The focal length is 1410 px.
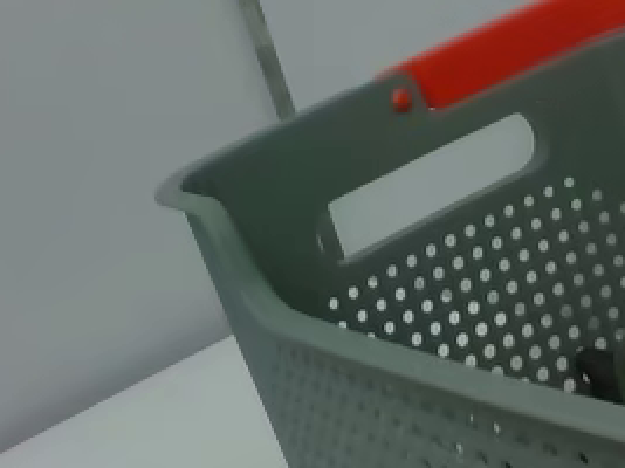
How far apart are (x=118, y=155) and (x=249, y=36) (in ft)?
0.405

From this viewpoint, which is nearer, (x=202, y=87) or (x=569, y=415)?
(x=569, y=415)

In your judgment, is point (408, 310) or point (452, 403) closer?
point (452, 403)

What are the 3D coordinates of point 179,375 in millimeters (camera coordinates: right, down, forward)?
(-86, 91, 912)

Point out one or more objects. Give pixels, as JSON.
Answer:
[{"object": "storage bin", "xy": [623, 391]}]

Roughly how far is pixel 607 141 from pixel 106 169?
403 mm

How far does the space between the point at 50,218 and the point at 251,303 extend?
1.575 ft

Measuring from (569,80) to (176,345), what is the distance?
42.9 centimetres

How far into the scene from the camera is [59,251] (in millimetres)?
921

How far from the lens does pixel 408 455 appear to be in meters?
0.417

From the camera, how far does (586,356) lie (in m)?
0.623

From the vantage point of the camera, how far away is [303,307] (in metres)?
0.566

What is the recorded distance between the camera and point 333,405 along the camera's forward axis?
1.485ft

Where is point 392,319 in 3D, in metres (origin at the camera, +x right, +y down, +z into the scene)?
(0.033, 0.035, 0.588)

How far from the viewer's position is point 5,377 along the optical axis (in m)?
0.917

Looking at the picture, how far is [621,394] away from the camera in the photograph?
595mm

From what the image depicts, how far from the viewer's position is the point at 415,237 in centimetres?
59.2

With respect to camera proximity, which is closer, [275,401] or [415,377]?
[415,377]
